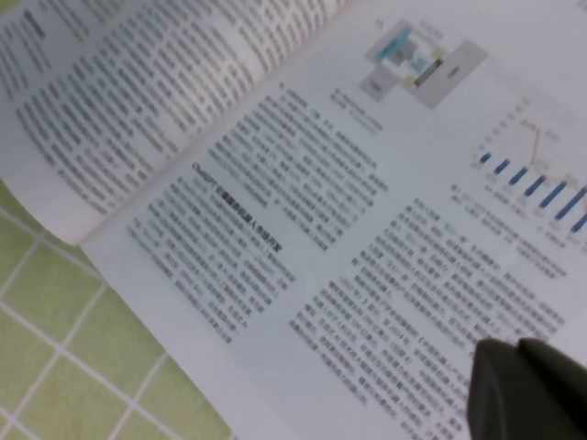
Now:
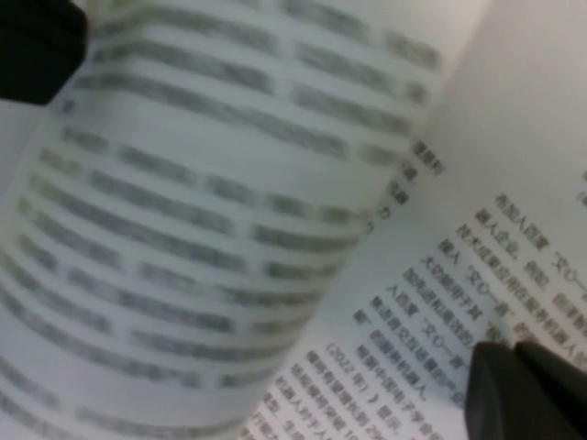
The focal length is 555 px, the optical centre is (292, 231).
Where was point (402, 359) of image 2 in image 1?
[377, 281]
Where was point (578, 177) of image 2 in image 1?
[451, 188]
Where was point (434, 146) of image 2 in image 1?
[384, 178]
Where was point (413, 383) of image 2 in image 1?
[383, 293]
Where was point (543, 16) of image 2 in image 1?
[428, 121]
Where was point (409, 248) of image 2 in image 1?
[376, 226]
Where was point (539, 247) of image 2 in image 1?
[437, 221]
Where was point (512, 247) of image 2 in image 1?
[425, 221]
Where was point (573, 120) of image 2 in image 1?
[446, 163]
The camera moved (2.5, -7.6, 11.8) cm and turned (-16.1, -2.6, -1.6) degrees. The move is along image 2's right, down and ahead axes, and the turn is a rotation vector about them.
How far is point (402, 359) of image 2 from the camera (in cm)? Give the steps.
Same point in image 1: (377, 281)
Lens distortion: small
Corrected for the turn = (377, 281) rotated by (16.1, 2.6, 1.6) degrees = (405, 126)
Disparity in y = 126 - 359 = -233 px
Pixels from centre = 126 - 231 = -105 px
Depth = (focal length · move down - pixels from centre · move ahead) / disparity = (555 · (-7.6) - (-105) · 11.8) / (-233) = (-4218 - (-1239)) / (-233) = -2979 / (-233) = 12.8 cm
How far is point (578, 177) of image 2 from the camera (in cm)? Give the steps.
Same point in image 1: (451, 188)
Lens distortion: small
Corrected for the turn = (451, 188) rotated by (16.1, 2.6, 1.6) degrees = (493, 27)
Disparity in y = 27 - 177 = -150 px
Pixels from centre = 27 - 231 = -204 px
Depth = (focal length · move down - pixels from centre · move ahead) / disparity = (555 · (-7.6) - (-204) · 11.8) / (-150) = (-4218 - (-2407.2)) / (-150) = -1810.8 / (-150) = 12.1 cm
